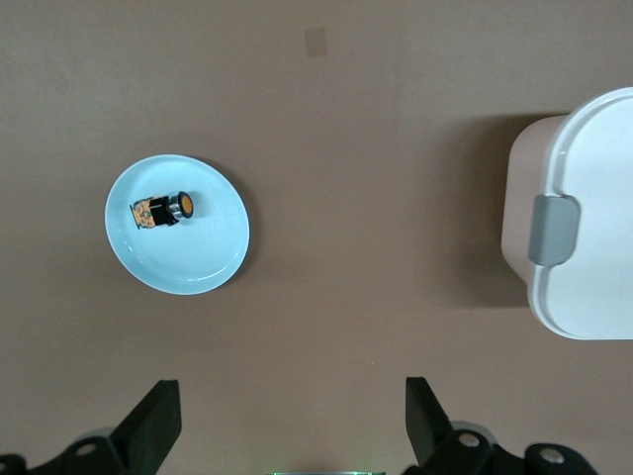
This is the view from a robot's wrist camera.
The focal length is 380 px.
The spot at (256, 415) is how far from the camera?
601 mm
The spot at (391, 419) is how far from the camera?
598 mm
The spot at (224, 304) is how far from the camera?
544 mm
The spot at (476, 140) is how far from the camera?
468 mm
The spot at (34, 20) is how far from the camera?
438 mm
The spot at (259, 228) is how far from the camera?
509 mm
